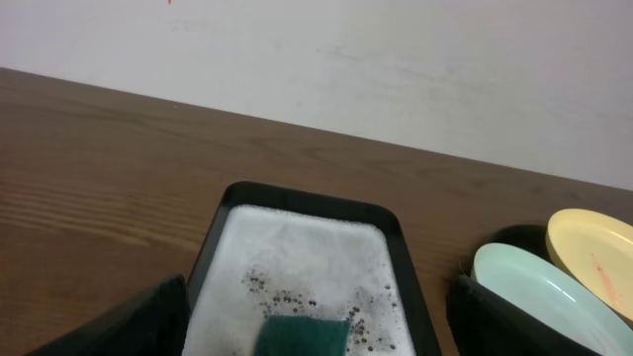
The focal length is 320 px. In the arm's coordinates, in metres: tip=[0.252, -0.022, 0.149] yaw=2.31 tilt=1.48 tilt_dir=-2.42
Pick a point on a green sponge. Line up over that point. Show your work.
Green sponge: at (293, 335)
Where the gripper would land: below the picture
Offset right in the picture ≈ 0.014 m
Offset up in the picture ≈ 0.071 m
Picture right, in the arm's axes = (cos(yaw), sin(yaw)) = (cos(2.31), sin(2.31)) = (-0.674, 0.739)
Picture up, in the arm's axes = (-sin(yaw), cos(yaw)) = (-0.739, -0.674)
Move = offset right × picture right + offset up × picture up = 0.014 × (-0.674, 0.739) + 0.071 × (-0.739, -0.674) = (-0.062, -0.038) m
Target = tip + move = (0.252, -0.022) + (-0.062, -0.038) = (0.190, -0.060) m
Length of the move = √((-0.062)² + (-0.038)²) = 0.073 m
Already lined up (within 0.02 m)? 0.073 ≥ 0.02, so no
